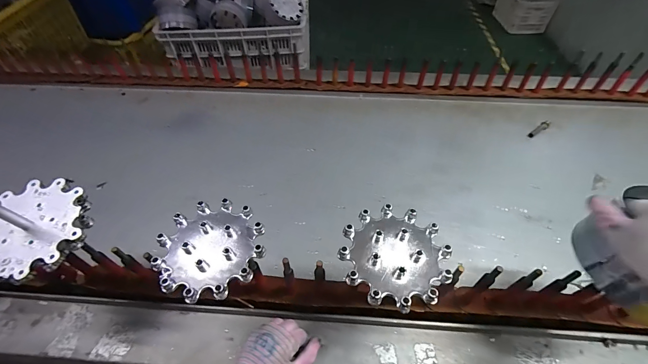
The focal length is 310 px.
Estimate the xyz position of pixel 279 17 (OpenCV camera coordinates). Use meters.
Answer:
(-0.192, -0.710, 1.317)

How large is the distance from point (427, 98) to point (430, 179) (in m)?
0.328

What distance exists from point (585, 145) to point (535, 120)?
13.7 cm

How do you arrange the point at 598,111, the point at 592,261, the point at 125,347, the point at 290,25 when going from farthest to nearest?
1. the point at 290,25
2. the point at 598,111
3. the point at 125,347
4. the point at 592,261

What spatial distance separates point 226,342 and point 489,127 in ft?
2.683

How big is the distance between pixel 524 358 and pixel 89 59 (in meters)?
1.375

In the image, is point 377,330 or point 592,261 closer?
point 592,261

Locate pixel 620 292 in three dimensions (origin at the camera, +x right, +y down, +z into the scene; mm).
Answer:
(375, 140, 385)

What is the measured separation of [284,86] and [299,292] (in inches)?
25.64

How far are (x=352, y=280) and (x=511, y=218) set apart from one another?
0.473 metres

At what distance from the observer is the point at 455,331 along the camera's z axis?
524mm

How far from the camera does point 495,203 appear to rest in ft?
2.278

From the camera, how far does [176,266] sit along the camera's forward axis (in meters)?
0.412

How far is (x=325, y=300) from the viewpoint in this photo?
527mm

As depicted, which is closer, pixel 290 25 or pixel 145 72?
pixel 145 72

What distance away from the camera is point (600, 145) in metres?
0.840

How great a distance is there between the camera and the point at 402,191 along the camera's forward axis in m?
0.718

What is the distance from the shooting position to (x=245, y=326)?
0.530 meters

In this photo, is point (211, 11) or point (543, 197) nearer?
point (543, 197)

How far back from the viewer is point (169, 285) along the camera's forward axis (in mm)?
387

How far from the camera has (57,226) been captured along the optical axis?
0.434 meters

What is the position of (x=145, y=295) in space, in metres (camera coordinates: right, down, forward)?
(-0.322, 0.205, 0.550)

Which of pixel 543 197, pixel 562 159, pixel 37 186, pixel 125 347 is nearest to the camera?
pixel 37 186
